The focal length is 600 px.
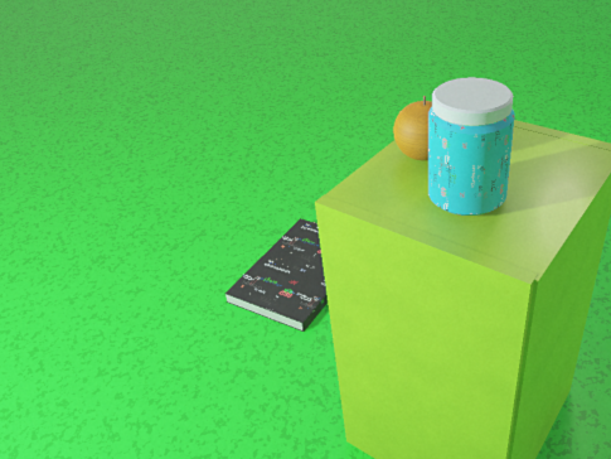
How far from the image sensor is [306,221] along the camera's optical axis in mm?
1241

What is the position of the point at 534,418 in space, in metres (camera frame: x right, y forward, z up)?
(0.267, 0.677, -0.220)

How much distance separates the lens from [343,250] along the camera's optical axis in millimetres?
616

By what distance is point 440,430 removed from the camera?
68.1cm

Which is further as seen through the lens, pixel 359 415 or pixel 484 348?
pixel 359 415

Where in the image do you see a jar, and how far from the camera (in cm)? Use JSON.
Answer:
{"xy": [470, 145], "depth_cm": 50.4}

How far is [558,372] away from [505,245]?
0.963 ft

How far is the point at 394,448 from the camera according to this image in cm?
77.3

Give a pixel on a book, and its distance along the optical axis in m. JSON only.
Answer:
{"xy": [286, 280], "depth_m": 1.105}

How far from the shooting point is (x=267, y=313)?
106.1cm

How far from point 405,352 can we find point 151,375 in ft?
1.68

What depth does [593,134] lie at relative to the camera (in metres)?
1.43

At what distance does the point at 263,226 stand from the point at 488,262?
0.82 meters

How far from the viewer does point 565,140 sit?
0.64 meters

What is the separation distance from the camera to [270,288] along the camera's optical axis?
1.09 metres

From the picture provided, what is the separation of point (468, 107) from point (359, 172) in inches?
6.75

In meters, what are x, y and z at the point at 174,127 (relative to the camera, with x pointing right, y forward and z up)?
(-0.357, 1.694, 0.280)
